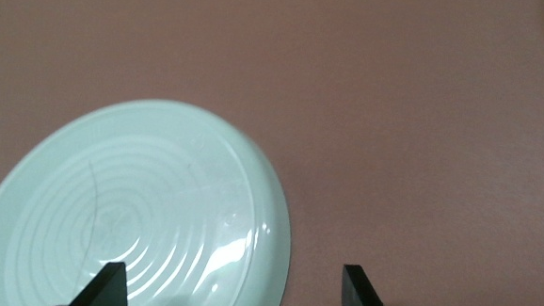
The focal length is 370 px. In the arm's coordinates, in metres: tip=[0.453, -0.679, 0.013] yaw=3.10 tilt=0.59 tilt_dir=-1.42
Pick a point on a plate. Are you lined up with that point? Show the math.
Plate: at (153, 185)
Going straight down, the gripper lands at: (236, 273)
Gap right in the picture ≈ -0.048 m
Gap up in the picture ≈ 0.047 m
Picture right, in the arm's axes = (cos(yaw), sin(yaw)) = (cos(3.10), sin(3.10)) = (-0.999, 0.042)
Picture up, in the arm's axes = (-sin(yaw), cos(yaw)) = (-0.042, -0.999)
Move = gap right × picture right + gap up × picture up = -0.048 × (-0.999, 0.042) + 0.047 × (-0.042, -0.999) = (0.046, -0.049) m
New position = tip + move = (0.453, -0.679) + (0.046, -0.049) = (0.499, -0.728) m
Length of the move = √(0.046² + (-0.049)²) = 0.067 m
Lined up (within 0.02 m)? 0.067 ≥ 0.02, so no
